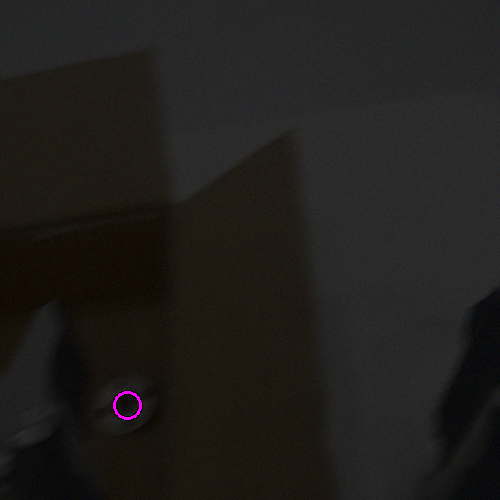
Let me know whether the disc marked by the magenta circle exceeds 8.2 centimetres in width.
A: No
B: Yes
A
